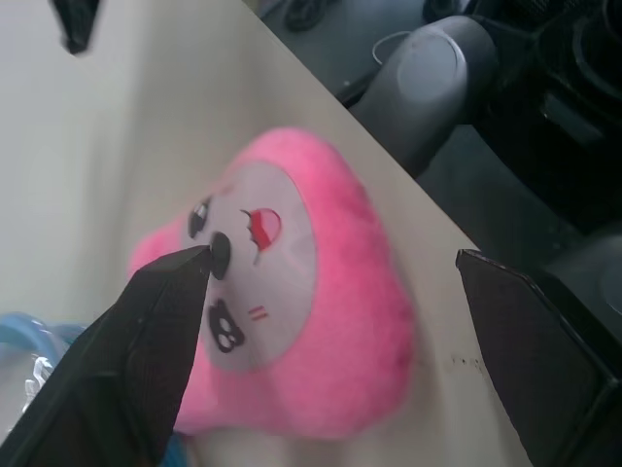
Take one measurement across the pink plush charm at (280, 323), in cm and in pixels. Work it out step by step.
Physical span ~ 8.4 cm
Opposite edges: (234, 160), (312, 435)
Span in the image = sqrt((312 - 234)**2 + (435 - 160)**2) = 286 px
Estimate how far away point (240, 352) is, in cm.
10.2
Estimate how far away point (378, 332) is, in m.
0.090
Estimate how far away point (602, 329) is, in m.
0.063
